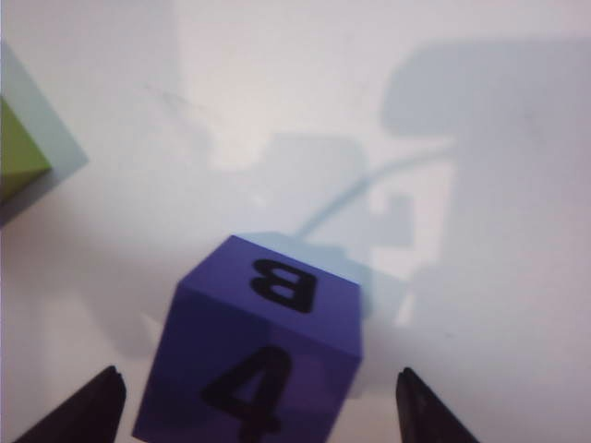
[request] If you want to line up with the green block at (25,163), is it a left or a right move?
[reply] Left
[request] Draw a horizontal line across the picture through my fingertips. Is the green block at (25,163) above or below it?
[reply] Above
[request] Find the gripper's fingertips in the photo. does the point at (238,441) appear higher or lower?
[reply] Lower
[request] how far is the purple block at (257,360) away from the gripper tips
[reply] 1.0 centimetres
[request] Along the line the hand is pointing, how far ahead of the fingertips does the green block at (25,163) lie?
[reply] 7.1 centimetres
